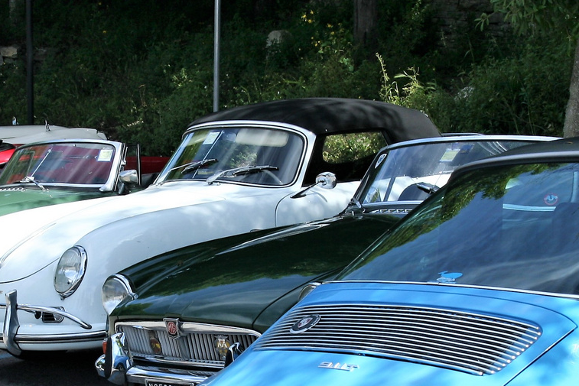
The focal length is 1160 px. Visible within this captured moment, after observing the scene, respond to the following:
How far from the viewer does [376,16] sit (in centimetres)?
1734

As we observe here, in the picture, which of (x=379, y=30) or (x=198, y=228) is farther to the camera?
(x=379, y=30)

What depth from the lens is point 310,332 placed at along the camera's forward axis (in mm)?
4050

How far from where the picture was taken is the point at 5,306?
7.41 meters

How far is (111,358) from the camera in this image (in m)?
6.11

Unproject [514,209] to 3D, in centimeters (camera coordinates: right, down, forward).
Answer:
(83, 6, 434)

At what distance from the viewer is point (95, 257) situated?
7306 millimetres

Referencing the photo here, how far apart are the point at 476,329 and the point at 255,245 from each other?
118 inches

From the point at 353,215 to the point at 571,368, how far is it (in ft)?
12.5

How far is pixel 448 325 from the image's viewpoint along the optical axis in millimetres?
3749

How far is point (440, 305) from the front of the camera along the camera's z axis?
391cm

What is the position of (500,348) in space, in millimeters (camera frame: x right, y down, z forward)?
(635, 470, 3508)

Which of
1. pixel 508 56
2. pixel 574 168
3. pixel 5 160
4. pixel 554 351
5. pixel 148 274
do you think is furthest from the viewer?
pixel 508 56

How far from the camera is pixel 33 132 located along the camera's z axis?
12.5m

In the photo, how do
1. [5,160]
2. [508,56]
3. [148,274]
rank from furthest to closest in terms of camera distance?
[508,56] → [5,160] → [148,274]

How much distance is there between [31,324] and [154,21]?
1588 centimetres

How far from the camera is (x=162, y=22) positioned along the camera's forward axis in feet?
74.0

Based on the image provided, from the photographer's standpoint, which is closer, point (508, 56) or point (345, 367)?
point (345, 367)

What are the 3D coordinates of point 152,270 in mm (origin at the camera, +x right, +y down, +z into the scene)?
(-788, 448, 6654)

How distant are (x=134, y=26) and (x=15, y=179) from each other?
42.9 ft

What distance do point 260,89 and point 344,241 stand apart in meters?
11.2

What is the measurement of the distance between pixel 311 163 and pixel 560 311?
4.73 metres

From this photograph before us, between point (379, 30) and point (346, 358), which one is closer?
point (346, 358)
